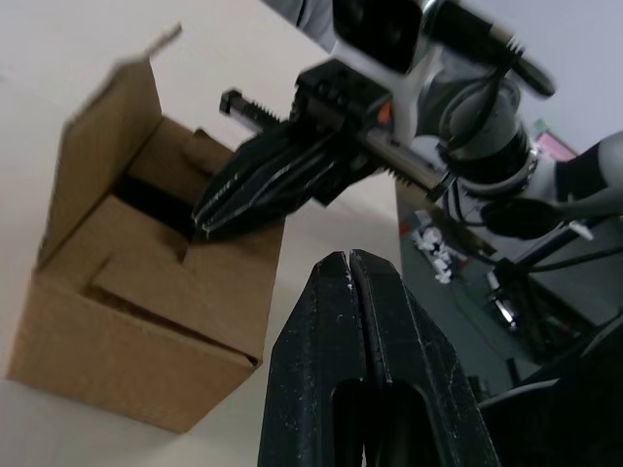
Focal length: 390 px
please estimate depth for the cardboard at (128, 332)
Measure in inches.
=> ~4.2 inches
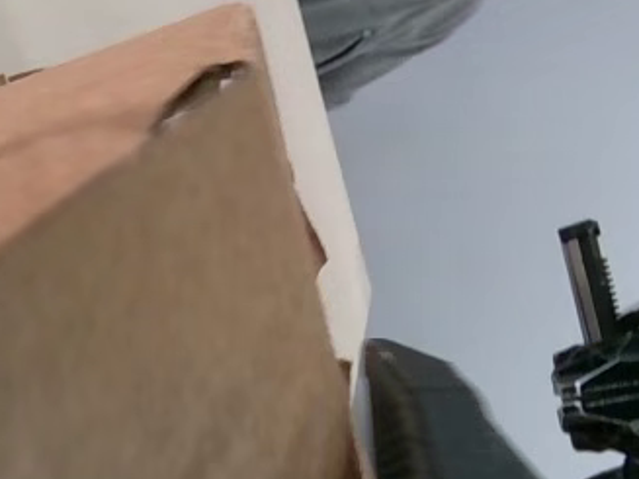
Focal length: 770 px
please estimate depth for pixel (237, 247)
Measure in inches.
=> ~2.4 inches
